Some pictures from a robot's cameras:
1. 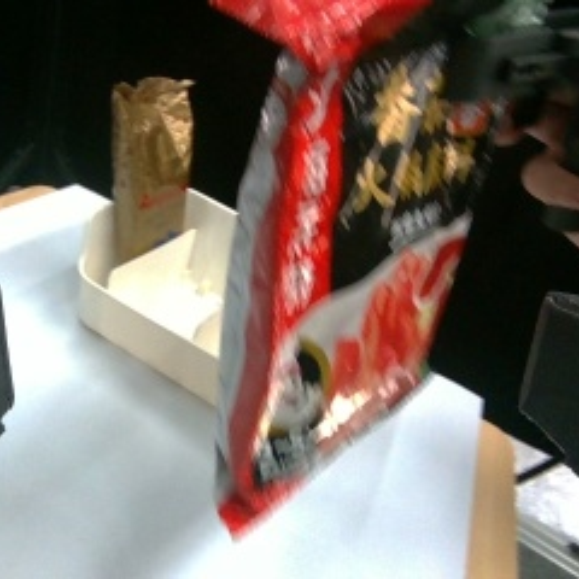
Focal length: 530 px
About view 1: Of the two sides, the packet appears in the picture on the left.
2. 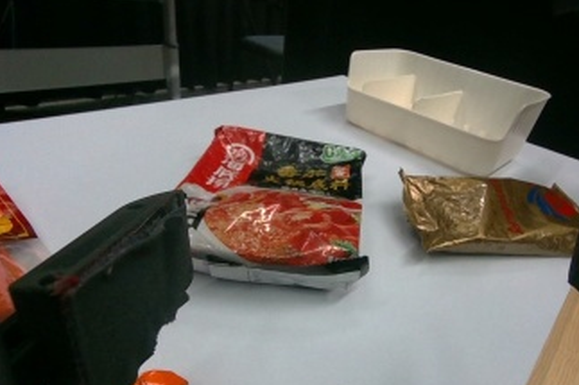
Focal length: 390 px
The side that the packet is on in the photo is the right.
